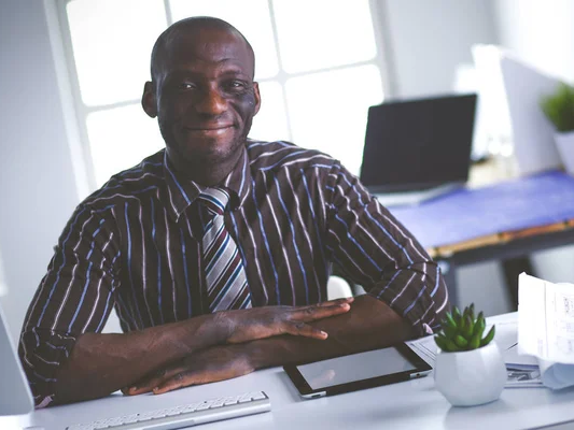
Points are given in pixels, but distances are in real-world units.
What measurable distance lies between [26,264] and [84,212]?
7.99ft

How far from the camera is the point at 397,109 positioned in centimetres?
323

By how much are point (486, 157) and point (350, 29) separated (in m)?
0.95

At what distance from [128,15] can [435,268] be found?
2.87 metres

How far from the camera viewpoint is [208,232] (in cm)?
163

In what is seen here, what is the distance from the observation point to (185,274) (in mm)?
1642

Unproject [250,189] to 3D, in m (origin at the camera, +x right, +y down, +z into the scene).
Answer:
(-0.08, -0.05, 1.71)

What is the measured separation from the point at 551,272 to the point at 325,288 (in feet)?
7.28

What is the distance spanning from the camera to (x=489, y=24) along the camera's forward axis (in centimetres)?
389

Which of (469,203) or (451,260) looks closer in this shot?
(451,260)

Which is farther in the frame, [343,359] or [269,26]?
[269,26]

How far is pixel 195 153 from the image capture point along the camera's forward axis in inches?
64.8

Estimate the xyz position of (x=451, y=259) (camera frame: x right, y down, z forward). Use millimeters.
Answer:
(491, 133, 2388)

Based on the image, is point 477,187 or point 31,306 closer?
point 31,306

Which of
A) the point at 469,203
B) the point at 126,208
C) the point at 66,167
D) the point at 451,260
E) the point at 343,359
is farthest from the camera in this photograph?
the point at 66,167

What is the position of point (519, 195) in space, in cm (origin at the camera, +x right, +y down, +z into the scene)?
(82, -7, 284)

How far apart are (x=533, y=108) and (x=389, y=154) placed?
625 millimetres

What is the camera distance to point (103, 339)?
1407mm

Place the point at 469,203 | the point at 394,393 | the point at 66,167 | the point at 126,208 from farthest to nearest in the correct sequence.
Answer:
1. the point at 66,167
2. the point at 469,203
3. the point at 126,208
4. the point at 394,393

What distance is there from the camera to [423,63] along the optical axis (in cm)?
387

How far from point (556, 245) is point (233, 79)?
127 cm

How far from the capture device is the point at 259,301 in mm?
1677

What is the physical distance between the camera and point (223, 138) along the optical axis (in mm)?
1637
